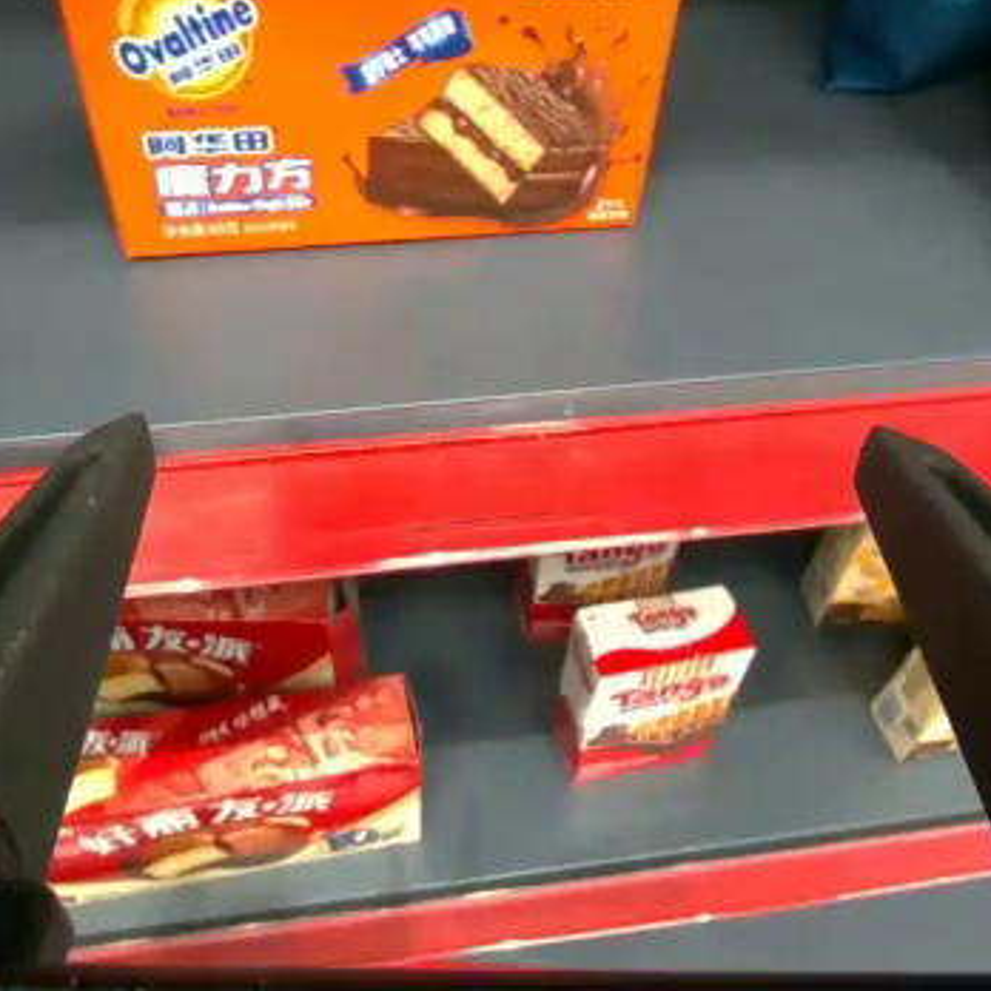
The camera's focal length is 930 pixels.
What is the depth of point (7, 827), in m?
0.080
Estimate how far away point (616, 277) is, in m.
0.307
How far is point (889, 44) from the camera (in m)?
0.387
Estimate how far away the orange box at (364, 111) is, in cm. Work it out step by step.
Real size ≈ 17.4 cm
Endpoints: (86, 111), (656, 111)
Apparent size = 656 - 86 = 570 px
Distance from the camera = focal length · real size / apparent size = 930 · 17.4 / 570 = 28.4 cm
